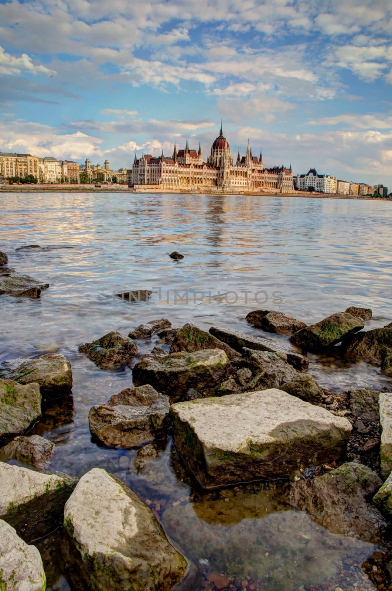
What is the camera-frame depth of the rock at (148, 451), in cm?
348.6
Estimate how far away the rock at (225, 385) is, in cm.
441.4
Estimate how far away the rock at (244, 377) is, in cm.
465.6
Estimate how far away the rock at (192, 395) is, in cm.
435.9
